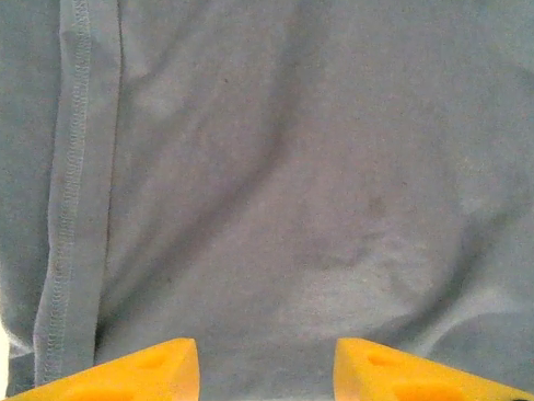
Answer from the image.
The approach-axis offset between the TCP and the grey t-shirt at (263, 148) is 0.143 meters.
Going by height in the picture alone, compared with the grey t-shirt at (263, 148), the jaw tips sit lower.
